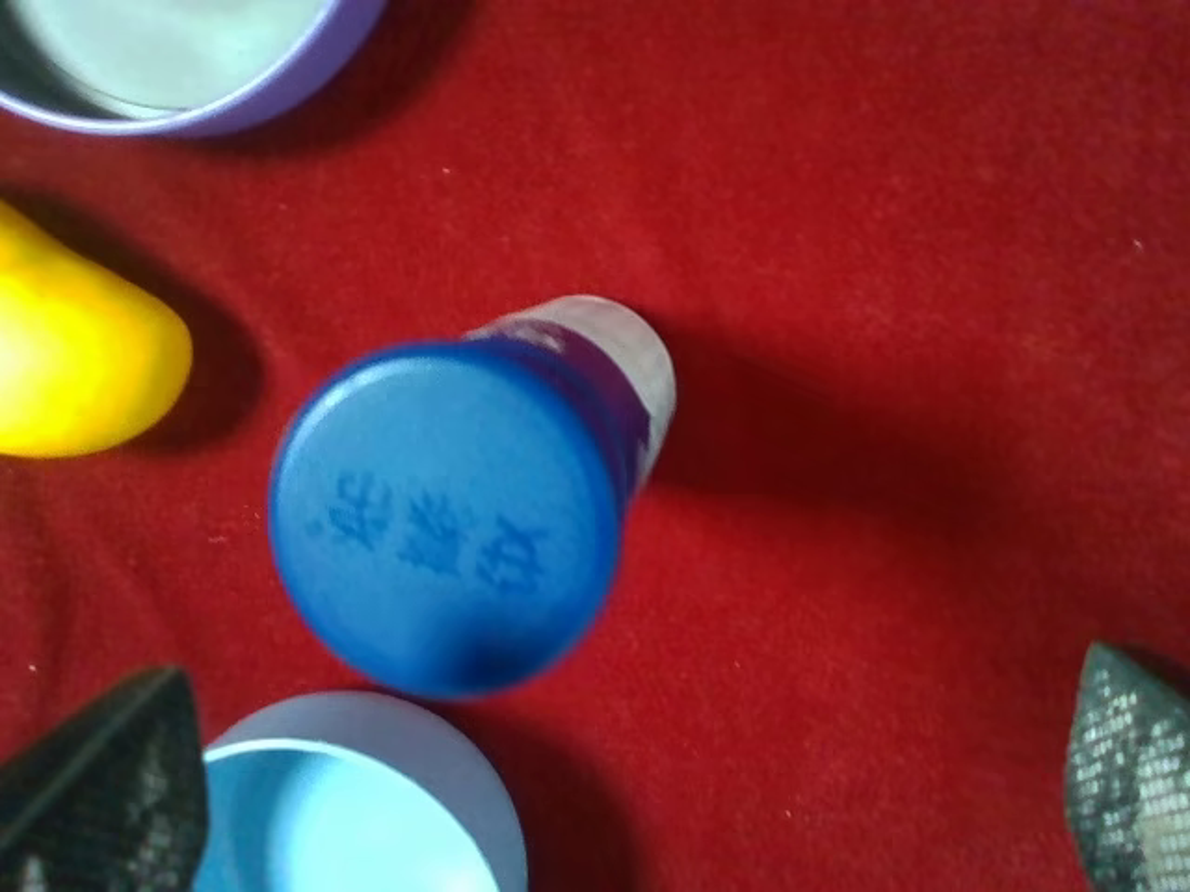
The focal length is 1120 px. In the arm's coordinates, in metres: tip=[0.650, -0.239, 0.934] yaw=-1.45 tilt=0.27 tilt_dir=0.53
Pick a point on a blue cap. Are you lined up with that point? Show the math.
Blue cap: at (449, 497)
Where the gripper would land: (684, 458)
Gap right in the image ~ -0.028 m
Gap up in the image ~ 0.020 m (as if seen from straight overhead; perspective puts the point's pixel below the landing spot)
Image right, in the arm's axes = (cos(yaw), sin(yaw)) = (cos(-1.45), sin(-1.45)) = (0.121, -0.993)
Image up, in the arm's axes = (-sin(yaw), cos(yaw)) = (0.993, 0.121)
Move = gap right * image right + gap up * image up = -0.028 * (0.121, -0.993) + 0.020 * (0.993, 0.121) = (0.016, 0.030) m
Goal = tip + move = (0.650, -0.239) + (0.016, 0.030) = (0.666, -0.209) m
Distance to move = sqrt(0.016**2 + 0.030**2) = 0.034 m
Lined up (within 0.02 m)? 0.034 >= 0.02, so no
